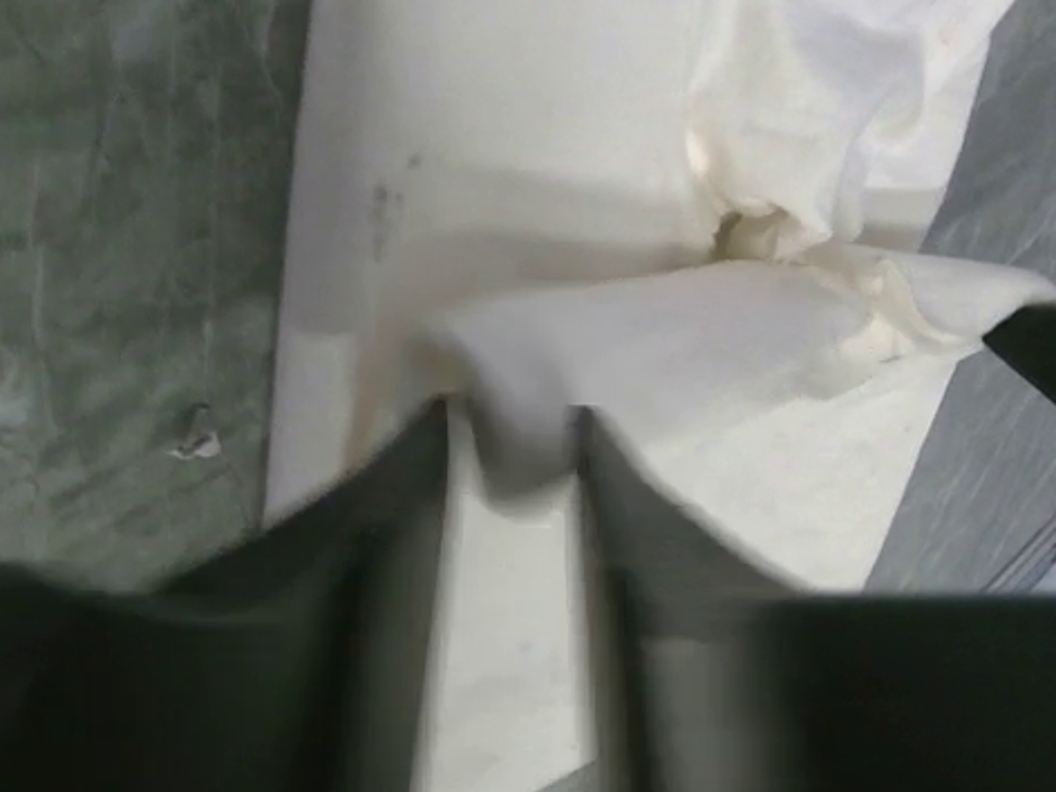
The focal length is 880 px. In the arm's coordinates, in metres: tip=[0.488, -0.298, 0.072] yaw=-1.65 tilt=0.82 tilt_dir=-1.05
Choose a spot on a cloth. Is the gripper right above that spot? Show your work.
Cloth: at (627, 12)
Going straight down, the gripper lands at: (447, 379)
Gap right in the picture ≈ 0.072 m
Gap up in the picture ≈ 0.057 m
Picture right, in the arm's axes = (cos(yaw), sin(yaw)) = (cos(-1.65), sin(-1.65)) = (-0.079, -0.997)
Picture up, in the arm's axes = (-sin(yaw), cos(yaw)) = (0.997, -0.079)
Move = gap right · picture right + gap up · picture up = 0.072 · (-0.079, -0.997) + 0.057 · (0.997, -0.079) = (0.051, -0.076) m
Goal = tip + move = (0.488, -0.298) + (0.051, -0.076) = (0.539, -0.374) m
Distance to move = √(0.051² + (-0.076)²) = 0.092 m
Lined up (within 0.02 m)? 0.092 ≥ 0.02, so no
